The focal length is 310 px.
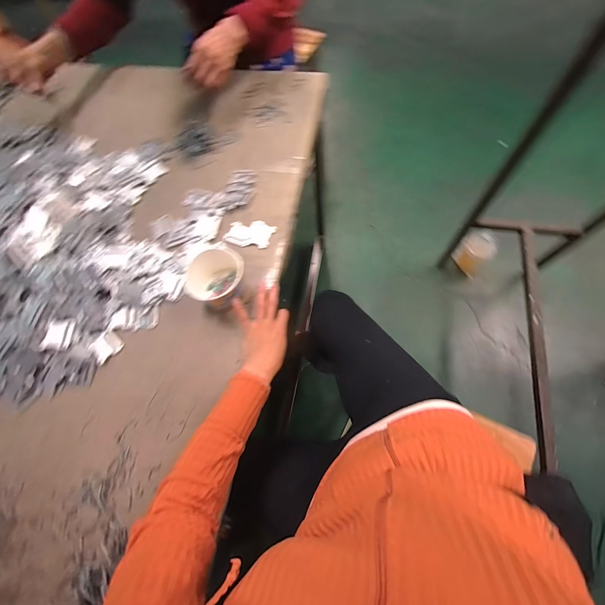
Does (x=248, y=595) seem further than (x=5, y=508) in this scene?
No

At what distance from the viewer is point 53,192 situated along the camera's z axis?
631 mm

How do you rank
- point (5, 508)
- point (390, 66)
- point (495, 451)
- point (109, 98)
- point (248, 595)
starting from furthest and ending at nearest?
point (390, 66) → point (109, 98) → point (5, 508) → point (495, 451) → point (248, 595)

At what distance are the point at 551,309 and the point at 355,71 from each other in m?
1.834

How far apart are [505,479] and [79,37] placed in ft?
4.286

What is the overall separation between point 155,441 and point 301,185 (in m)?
0.544

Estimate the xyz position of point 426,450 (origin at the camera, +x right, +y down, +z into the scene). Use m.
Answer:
(0.151, 0.180, 0.372)

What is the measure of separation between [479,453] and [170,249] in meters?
0.597

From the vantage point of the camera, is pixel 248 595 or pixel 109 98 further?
pixel 109 98

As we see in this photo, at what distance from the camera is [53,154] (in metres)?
0.696

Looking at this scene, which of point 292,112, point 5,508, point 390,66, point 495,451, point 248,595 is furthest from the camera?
point 390,66

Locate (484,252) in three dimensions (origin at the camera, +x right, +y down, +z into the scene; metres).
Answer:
(0.773, -0.212, 1.298)

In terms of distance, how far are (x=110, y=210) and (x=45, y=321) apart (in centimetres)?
25.2

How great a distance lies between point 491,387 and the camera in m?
1.197

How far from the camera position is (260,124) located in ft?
2.392

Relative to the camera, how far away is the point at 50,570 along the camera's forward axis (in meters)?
0.427

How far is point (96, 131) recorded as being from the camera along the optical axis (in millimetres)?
825

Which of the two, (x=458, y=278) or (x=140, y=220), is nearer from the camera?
(x=140, y=220)

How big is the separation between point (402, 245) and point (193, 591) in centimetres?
138.8

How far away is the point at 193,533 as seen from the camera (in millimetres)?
324

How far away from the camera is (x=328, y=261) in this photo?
4.896ft

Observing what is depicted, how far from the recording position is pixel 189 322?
0.550 meters

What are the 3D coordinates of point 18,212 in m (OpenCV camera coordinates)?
(-0.543, -0.173, 0.585)
